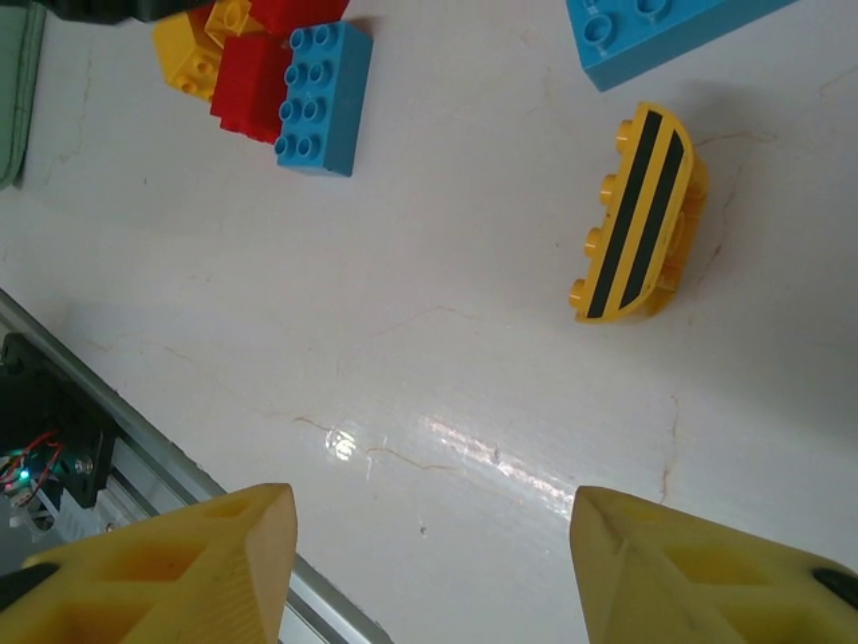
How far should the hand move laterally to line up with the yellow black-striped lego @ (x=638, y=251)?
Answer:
right: 6 centimeters
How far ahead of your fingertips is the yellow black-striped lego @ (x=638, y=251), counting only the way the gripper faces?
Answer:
7 centimeters
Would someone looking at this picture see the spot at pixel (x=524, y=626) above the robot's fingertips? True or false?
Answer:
false
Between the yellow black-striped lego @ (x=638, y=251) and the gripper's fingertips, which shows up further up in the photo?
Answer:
the yellow black-striped lego @ (x=638, y=251)
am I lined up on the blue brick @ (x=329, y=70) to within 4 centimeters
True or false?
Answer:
false
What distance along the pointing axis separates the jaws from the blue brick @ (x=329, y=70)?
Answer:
18 centimeters
